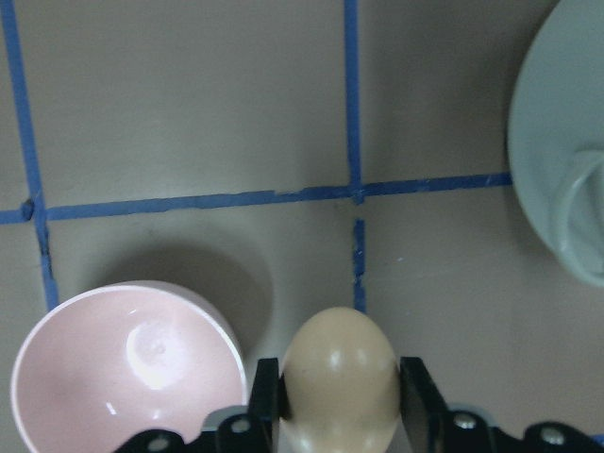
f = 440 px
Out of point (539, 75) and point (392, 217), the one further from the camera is point (392, 217).
